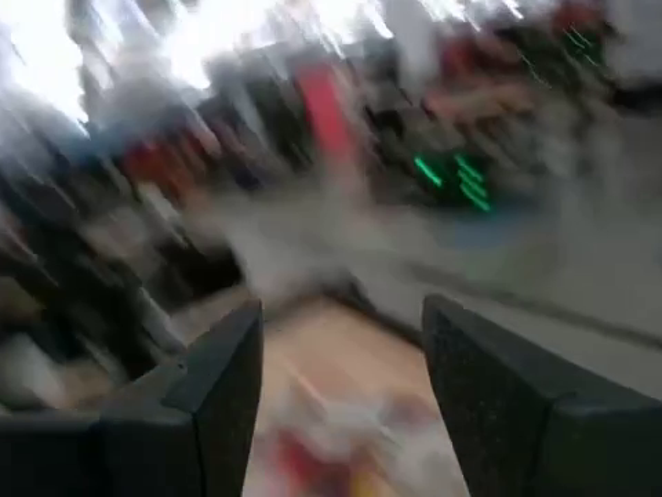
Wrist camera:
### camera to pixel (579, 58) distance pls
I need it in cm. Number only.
325.3

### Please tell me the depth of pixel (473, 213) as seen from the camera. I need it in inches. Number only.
132.4

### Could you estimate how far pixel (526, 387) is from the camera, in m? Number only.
0.068

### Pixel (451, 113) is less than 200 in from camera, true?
yes

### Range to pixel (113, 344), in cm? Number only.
73.8

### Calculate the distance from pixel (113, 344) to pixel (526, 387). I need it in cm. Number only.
79.3

